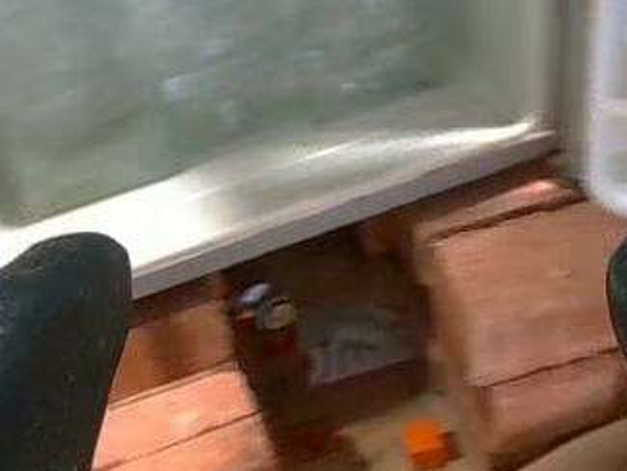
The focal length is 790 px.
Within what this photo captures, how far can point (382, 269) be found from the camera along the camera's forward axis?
2.756 ft

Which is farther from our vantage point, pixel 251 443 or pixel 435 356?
pixel 435 356

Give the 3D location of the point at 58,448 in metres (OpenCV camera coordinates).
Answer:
(-0.025, 0.021, 0.078)

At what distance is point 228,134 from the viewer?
1.998 ft

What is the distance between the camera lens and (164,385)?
60.4 centimetres

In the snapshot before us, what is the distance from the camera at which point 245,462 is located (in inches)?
21.54

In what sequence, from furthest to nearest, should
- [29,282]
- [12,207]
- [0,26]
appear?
[12,207], [0,26], [29,282]

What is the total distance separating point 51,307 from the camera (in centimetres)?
7.7

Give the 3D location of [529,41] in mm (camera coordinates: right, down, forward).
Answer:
(149, -134, 537)

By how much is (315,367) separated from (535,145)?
313 mm

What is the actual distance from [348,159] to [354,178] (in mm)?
23

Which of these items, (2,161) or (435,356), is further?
(435,356)

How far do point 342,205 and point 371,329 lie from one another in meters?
0.258

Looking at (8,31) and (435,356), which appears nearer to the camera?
(8,31)

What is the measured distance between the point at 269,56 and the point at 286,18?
0.032m

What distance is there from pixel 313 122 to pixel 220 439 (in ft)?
0.823

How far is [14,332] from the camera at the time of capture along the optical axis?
0.230 feet

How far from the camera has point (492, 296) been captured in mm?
540

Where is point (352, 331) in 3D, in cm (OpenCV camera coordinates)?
(3.9, 9.6, 79.1)

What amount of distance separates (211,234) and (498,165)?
222mm

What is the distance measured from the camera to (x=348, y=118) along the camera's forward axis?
0.622m

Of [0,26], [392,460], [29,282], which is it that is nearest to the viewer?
[29,282]

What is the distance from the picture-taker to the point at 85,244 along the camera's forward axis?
0.097m
